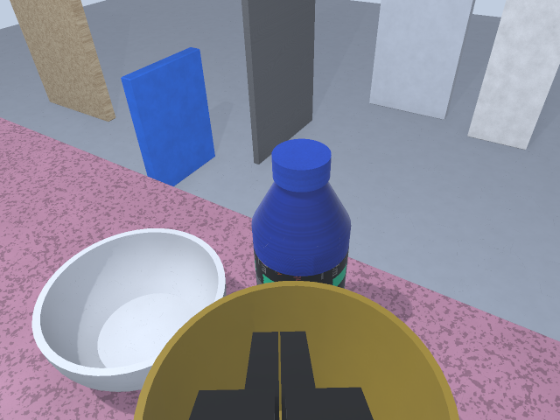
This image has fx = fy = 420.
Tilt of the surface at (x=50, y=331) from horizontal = 81°
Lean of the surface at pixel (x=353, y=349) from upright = 9°
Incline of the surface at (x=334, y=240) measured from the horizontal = 62°
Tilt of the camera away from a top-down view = 51°
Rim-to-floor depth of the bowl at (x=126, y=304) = 4.5cm
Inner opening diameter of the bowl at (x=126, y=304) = 10.9cm
